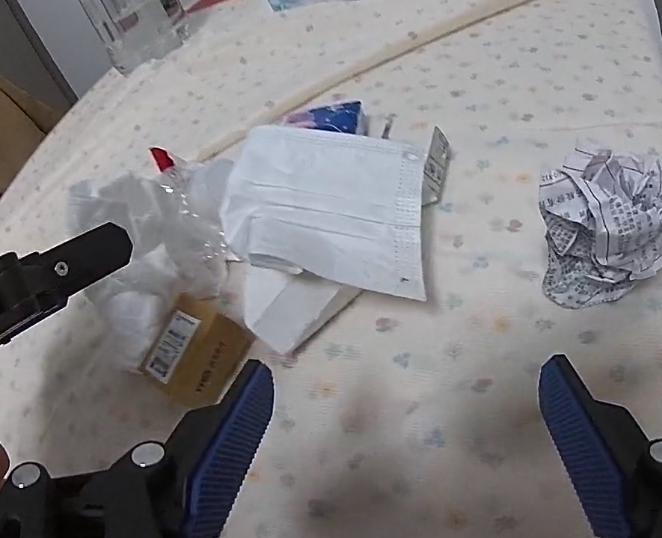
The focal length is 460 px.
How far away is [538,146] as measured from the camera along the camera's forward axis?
23.3 centimetres

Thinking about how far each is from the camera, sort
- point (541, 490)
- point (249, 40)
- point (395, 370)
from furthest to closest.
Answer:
point (249, 40), point (395, 370), point (541, 490)

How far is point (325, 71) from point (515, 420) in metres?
0.287

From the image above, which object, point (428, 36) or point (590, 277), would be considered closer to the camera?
point (590, 277)

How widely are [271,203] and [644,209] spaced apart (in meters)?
0.153

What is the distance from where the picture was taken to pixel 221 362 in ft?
0.684

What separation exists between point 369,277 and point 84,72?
183.8 centimetres

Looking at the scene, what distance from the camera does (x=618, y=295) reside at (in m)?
0.166

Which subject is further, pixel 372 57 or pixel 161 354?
pixel 372 57

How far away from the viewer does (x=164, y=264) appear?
0.700 ft

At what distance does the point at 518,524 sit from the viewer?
13.6 centimetres

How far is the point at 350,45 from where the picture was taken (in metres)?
0.356

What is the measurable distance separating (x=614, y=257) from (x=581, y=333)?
0.130 ft

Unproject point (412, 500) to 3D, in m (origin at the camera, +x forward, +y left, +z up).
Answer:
(0.156, -0.028, -0.087)

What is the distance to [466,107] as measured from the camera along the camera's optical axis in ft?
0.894

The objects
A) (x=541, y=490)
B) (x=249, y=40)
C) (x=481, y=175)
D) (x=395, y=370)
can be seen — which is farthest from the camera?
(x=249, y=40)

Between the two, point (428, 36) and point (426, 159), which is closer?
point (426, 159)

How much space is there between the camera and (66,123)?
0.519 metres

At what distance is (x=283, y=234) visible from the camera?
195 mm

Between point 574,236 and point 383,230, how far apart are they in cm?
8.3

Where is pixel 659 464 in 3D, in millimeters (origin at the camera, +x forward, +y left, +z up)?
(56, -52, -34)

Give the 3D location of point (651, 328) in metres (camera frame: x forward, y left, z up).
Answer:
(0.151, -0.127, -0.026)
